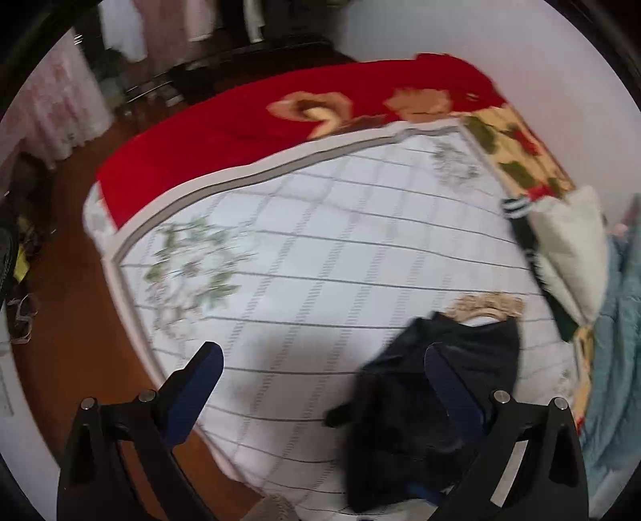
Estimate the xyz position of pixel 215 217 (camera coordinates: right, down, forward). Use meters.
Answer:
(-0.145, -0.071, 0.309)

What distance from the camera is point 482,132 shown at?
1.686ft

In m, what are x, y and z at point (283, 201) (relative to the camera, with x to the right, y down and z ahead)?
(-0.055, -0.095, 0.333)

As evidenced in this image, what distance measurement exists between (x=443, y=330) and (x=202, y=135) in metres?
0.49

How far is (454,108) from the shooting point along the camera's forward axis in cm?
51.9

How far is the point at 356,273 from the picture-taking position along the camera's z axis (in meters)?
0.32

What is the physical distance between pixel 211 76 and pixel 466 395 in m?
1.55

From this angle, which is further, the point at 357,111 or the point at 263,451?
the point at 357,111

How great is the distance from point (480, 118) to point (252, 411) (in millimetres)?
898

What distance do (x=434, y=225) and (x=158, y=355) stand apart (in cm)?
44.9

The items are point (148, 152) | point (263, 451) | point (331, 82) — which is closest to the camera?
point (263, 451)

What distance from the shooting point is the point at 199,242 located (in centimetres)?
29.7

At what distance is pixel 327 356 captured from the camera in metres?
0.28

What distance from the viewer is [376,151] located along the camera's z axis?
0.40 meters

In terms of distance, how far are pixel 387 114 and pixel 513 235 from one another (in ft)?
1.22

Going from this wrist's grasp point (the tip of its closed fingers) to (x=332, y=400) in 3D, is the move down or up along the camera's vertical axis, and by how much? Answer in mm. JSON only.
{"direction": "down", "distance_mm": 121}

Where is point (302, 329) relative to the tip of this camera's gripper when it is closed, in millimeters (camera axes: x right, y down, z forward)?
(-24, 36, 159)

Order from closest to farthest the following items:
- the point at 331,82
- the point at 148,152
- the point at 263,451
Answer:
1. the point at 263,451
2. the point at 148,152
3. the point at 331,82

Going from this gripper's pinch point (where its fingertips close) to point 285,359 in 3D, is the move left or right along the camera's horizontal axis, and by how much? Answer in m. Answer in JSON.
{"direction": "left", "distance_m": 0.044}

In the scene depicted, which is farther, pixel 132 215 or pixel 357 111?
pixel 357 111

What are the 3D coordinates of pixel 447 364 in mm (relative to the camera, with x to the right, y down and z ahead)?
(49, 37, 84)

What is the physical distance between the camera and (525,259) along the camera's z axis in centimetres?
40.6

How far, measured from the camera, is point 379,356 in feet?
0.96

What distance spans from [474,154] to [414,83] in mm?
266

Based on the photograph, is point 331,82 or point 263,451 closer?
point 263,451

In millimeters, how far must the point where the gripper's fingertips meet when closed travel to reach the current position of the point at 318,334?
166

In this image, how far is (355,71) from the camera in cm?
47.0
